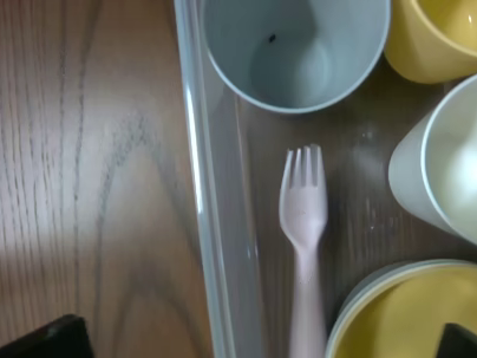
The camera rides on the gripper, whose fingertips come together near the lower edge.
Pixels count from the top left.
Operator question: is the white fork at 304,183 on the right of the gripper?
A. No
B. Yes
B
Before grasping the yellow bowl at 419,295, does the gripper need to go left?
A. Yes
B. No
B
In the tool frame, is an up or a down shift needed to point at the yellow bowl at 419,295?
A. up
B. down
B
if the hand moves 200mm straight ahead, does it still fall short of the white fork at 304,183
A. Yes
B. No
B
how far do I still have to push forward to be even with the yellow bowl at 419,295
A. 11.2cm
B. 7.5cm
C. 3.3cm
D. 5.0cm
A
